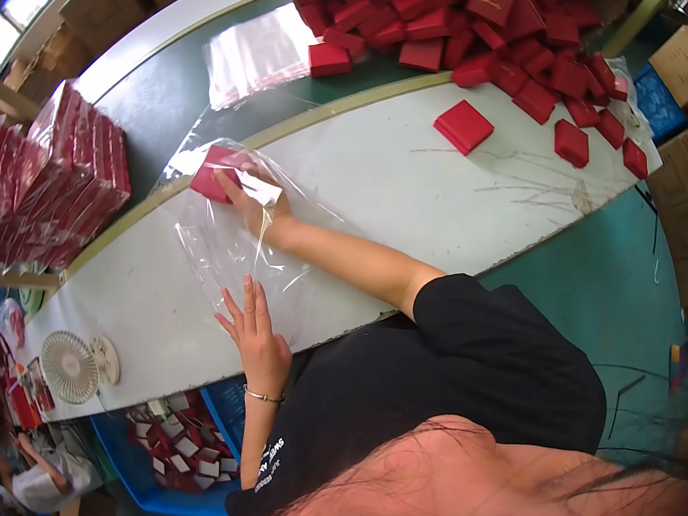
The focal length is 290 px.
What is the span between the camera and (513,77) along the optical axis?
0.490m

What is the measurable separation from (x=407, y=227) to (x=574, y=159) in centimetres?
44.9

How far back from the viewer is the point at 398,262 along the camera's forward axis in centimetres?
38.7

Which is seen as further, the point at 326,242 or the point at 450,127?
the point at 450,127

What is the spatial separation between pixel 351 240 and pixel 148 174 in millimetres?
553

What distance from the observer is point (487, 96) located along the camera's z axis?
0.517 meters

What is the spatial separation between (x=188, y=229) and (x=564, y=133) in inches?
32.60

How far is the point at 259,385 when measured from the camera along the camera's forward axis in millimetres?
368

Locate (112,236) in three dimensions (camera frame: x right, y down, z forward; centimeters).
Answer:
(-60.1, -5.8, 55.5)

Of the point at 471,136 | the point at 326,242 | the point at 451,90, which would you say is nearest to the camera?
the point at 326,242

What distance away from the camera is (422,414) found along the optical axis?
0.192m

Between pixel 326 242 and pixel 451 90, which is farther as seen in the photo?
pixel 451 90

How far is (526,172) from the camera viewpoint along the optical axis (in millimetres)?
491

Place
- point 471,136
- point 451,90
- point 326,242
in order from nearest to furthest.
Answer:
point 326,242
point 471,136
point 451,90

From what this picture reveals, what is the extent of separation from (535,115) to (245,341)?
754mm

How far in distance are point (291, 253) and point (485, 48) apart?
1.972 feet

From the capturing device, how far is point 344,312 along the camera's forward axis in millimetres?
474

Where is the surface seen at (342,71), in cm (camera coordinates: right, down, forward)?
(-0.9, -41.3, 53.4)

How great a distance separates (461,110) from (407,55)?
18.5cm

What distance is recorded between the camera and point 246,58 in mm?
572

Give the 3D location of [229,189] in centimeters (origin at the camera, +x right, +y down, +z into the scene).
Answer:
(-19.2, -11.5, 44.2)

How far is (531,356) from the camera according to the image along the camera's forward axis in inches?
7.05

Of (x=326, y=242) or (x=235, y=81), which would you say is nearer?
(x=326, y=242)
